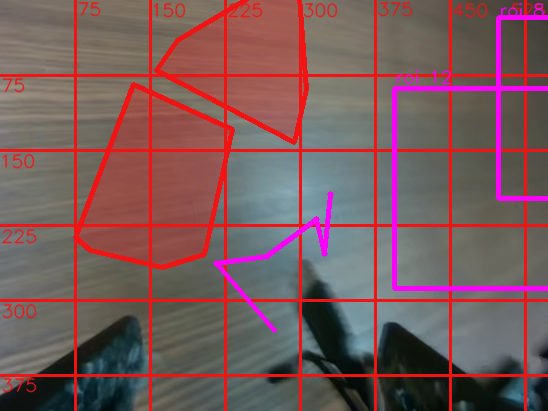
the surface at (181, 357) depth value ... 24 cm
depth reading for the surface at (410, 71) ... 40 cm
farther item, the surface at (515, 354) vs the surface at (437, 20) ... The surface at (515, 354)
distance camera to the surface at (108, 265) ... 21 cm
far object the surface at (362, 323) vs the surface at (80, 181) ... The surface at (362, 323)
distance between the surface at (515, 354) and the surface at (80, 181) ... 60 cm
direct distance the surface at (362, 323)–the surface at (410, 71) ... 27 cm
